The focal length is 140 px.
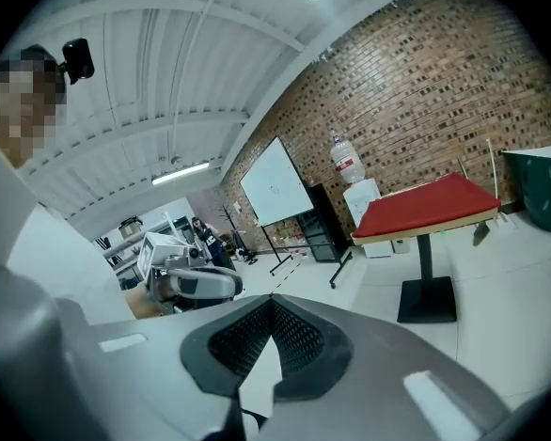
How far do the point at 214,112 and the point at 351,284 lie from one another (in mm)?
3113

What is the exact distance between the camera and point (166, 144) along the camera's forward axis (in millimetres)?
1974

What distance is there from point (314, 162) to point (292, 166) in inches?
24.45

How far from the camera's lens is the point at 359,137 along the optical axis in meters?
1.367

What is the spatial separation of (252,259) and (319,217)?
9.365 ft

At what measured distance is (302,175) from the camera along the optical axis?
83.76 inches

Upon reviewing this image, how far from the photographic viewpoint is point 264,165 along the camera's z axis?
1756 mm

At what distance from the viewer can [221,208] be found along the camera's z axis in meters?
4.309

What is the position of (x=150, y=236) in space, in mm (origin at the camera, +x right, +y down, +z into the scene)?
(-213, 26, 196)

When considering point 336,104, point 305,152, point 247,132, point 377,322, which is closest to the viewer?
point 377,322

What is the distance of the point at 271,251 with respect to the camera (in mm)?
3627

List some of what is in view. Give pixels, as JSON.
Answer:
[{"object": "table", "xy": [425, 207]}]

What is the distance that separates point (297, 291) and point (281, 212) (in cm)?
104.1

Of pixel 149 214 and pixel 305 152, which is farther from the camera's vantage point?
pixel 149 214

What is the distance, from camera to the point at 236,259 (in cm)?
453.6

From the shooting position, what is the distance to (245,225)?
13.183 feet

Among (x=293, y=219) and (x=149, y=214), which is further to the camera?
(x=149, y=214)

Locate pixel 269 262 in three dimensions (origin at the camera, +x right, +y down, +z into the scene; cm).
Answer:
(-13.6, 94.6, 309.1)
